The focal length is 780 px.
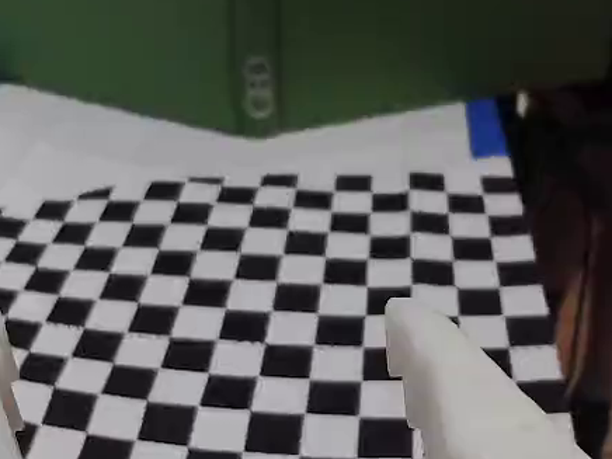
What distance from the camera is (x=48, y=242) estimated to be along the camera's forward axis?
0.37 metres

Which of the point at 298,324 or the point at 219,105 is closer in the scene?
the point at 298,324

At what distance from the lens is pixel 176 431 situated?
272 mm

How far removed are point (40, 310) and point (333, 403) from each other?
0.14 meters

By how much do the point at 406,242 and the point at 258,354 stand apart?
0.337ft

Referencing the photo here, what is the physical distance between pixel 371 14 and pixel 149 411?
27.1 centimetres

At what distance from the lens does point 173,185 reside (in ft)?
1.36

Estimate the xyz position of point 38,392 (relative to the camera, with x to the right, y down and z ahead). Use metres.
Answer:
(-0.107, 0.066, 0.285)

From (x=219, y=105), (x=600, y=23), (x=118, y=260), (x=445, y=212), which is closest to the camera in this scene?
(x=118, y=260)

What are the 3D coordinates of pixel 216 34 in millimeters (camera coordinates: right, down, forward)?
(-51, -110, 426)

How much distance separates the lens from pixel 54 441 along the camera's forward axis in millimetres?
265

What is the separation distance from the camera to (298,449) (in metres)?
0.27

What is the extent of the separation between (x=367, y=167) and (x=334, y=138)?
0.131ft

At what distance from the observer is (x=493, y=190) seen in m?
0.41

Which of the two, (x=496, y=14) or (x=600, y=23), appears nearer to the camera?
(x=496, y=14)

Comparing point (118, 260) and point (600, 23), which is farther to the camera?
point (600, 23)

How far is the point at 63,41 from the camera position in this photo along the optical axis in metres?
0.49

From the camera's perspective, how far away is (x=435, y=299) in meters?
0.33

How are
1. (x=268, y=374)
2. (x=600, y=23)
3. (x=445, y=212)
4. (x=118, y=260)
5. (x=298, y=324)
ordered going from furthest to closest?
(x=600, y=23)
(x=445, y=212)
(x=118, y=260)
(x=298, y=324)
(x=268, y=374)

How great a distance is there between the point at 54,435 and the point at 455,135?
303 mm

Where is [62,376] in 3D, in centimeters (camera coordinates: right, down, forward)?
(-9.9, 6.1, 29.4)

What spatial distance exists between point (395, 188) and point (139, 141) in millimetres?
159

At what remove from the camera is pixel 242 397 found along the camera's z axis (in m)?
0.29
